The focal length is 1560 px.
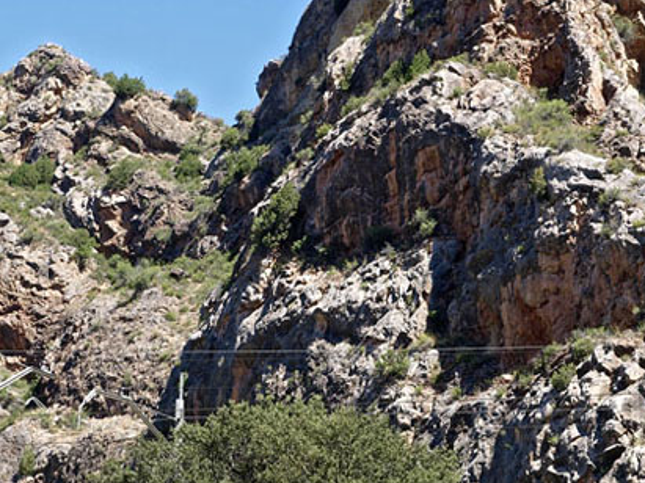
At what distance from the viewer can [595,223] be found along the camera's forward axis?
5228cm

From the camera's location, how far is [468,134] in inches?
2339

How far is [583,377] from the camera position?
159 feet

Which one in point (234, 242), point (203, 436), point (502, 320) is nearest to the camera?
point (203, 436)

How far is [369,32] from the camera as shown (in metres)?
76.9

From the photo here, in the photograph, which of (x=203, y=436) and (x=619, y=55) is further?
(x=619, y=55)

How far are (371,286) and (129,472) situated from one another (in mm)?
16692

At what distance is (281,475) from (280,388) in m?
17.8

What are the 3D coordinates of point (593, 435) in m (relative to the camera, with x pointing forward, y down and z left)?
(46.72, 5.79, -8.12)

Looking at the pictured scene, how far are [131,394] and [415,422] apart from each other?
22.9m

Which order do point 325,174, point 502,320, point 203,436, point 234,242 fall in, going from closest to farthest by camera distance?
point 203,436 < point 502,320 < point 325,174 < point 234,242

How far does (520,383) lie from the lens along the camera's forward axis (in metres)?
52.0

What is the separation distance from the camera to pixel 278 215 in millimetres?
66322

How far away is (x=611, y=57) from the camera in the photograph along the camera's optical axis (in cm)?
6260

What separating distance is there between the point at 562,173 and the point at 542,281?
3.93 m

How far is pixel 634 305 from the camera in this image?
1963 inches

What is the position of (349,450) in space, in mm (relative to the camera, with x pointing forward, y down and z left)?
(43412, 5789, -741)

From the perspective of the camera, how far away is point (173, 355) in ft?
240

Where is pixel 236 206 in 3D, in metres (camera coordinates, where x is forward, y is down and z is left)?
(79.13, -1.79, 4.36)

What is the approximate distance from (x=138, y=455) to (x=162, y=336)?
2936 cm

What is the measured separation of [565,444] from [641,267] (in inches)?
265

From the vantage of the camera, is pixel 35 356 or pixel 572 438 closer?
pixel 572 438
